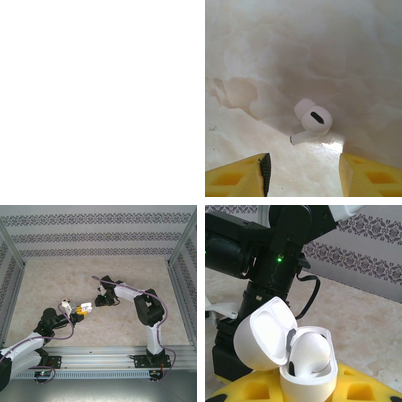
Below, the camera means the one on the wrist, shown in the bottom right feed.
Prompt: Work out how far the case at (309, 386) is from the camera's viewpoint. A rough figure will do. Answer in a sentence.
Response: The case at (309, 386) appears at a camera distance of 2 inches.

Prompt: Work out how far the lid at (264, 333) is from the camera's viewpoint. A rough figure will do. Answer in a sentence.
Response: The lid at (264, 333) appears at a camera distance of 3 inches.

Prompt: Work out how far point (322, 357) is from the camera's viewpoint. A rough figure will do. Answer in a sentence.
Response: Point (322, 357) appears at a camera distance of 3 inches.

